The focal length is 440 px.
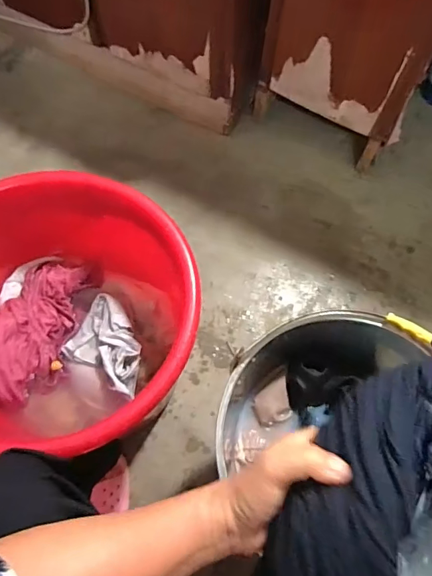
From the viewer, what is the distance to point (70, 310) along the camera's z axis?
670 mm

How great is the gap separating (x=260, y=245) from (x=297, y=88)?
0.315 meters

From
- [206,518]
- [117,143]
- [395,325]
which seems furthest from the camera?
[117,143]

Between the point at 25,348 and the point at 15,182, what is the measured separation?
22.9 cm

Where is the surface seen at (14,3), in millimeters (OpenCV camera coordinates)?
(-474, -669, 1059)

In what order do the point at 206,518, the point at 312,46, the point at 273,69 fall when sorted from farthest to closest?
the point at 273,69 > the point at 312,46 > the point at 206,518

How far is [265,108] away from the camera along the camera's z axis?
3.252 feet

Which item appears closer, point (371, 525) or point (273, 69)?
point (371, 525)

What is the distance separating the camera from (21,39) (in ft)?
3.815

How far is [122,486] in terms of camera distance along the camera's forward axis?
2.342 feet

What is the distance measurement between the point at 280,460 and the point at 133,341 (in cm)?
38.0

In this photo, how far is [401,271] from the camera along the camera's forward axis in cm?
91.1

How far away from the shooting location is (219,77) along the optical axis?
2.914 ft

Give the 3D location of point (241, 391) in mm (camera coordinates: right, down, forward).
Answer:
(38, 152, 634)

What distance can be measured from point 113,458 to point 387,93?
0.740 metres

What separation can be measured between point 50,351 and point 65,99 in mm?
721

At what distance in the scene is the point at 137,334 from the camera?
0.688m

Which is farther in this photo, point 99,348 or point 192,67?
point 192,67

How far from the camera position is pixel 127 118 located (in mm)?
1048

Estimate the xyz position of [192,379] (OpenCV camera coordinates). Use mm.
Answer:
(-45, 174, 823)

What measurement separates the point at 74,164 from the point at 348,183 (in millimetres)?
619

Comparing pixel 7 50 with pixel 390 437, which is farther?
pixel 7 50

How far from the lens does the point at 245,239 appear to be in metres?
0.938
